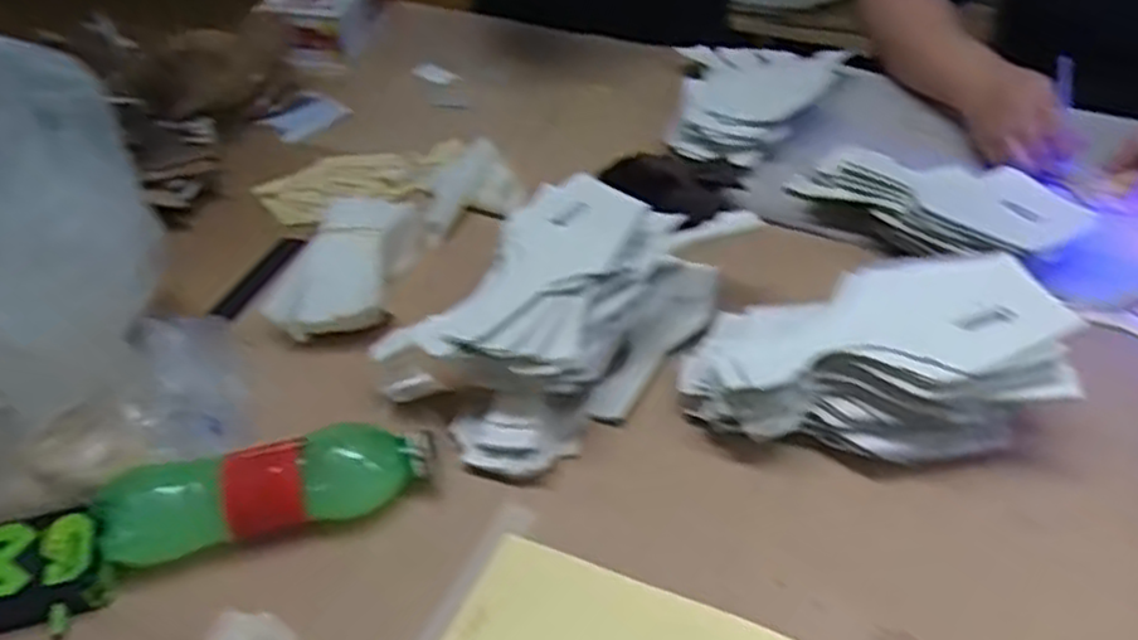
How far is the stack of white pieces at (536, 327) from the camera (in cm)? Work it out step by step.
Edges: (472, 468), (740, 214)
True size ≈ 27.1 cm
Apparent size = √((740 − 472)² + (468 − 214)²) = 369 px
Focal length ≈ 900 px
Depth = focal length × true size ÷ apparent size = 900 × 27.1 ÷ 369 = 66.1 cm
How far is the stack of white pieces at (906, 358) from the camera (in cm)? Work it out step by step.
Edges: (678, 376), (1067, 350)
True size ≈ 25.6 cm
Apparent size = √((1067 − 678)² + (376 − 350)²) = 390 px
Depth = focal length × true size ÷ apparent size = 900 × 25.6 ÷ 390 = 59.1 cm
